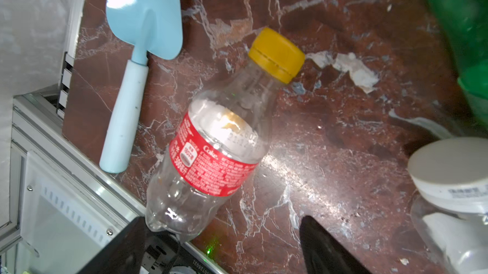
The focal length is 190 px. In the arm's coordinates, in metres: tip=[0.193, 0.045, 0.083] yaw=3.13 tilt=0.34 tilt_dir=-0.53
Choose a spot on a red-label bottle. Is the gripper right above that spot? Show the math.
Red-label bottle: pixel (210, 155)
Spot straight below the gripper: (233, 192)
Error right in the image ≈ -0.011 m
Error up in the image ≈ 0.029 m
Image right, in the arm's axes = (cos(yaw), sin(yaw)) = (cos(3.13), sin(3.13)) = (-1.000, 0.012)
Image up, in the arm's axes = (-sin(yaw), cos(yaw)) = (-0.012, -1.000)
Move = error right × image right + error up × image up = -0.011 × (-1.000, 0.012) + 0.029 × (-0.012, -1.000) = (0.011, -0.029) m
Target = tip + move = (0.193, 0.045) + (0.011, -0.029) = (0.204, 0.016) m
Distance to move = √(0.011² + (-0.029)²) = 0.031 m
Lined up (within 0.02 m)? 0.031 ≥ 0.02, so no
